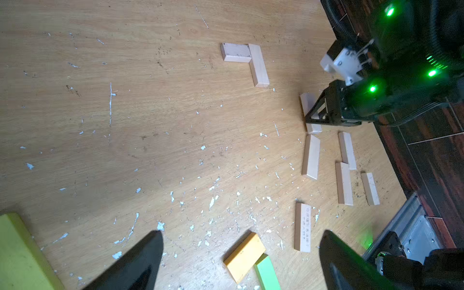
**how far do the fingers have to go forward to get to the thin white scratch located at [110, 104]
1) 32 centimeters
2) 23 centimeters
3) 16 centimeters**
3

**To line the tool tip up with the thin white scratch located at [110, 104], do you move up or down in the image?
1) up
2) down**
1

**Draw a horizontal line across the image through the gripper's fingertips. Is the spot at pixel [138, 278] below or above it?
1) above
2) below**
2

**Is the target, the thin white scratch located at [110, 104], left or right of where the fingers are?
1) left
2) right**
1

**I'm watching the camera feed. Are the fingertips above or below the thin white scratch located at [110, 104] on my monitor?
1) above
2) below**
2

